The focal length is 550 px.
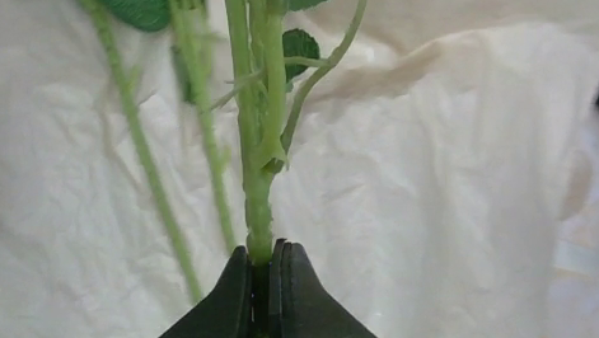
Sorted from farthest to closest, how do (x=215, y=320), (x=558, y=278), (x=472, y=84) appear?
(x=558, y=278), (x=472, y=84), (x=215, y=320)

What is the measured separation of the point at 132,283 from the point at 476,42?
0.853 feet

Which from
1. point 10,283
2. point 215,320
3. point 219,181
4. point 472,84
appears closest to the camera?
point 215,320

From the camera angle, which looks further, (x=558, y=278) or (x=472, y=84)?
(x=558, y=278)

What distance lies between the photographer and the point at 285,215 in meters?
0.30

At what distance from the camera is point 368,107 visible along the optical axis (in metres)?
0.33

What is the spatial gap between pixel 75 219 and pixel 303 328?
0.673 ft

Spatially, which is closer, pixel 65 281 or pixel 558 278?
pixel 65 281

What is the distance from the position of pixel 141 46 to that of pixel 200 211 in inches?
3.61

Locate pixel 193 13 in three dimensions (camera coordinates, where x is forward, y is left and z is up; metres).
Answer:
(0.290, 0.056, 0.082)

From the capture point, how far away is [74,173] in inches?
10.32

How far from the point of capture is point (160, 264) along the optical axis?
279 mm

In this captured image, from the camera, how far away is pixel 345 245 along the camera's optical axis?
309mm

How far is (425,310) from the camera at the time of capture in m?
0.33

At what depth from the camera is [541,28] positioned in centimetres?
36.9

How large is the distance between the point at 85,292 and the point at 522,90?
11.68 inches

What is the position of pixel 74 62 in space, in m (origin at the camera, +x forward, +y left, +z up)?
(0.268, 0.112, 0.053)

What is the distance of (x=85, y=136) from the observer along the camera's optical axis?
0.27 meters

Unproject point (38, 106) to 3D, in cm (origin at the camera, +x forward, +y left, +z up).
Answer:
(25.7, 12.5, 3.0)

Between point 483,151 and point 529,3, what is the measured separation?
0.10 metres

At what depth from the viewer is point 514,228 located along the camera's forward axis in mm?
363

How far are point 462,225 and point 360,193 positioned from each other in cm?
7.7
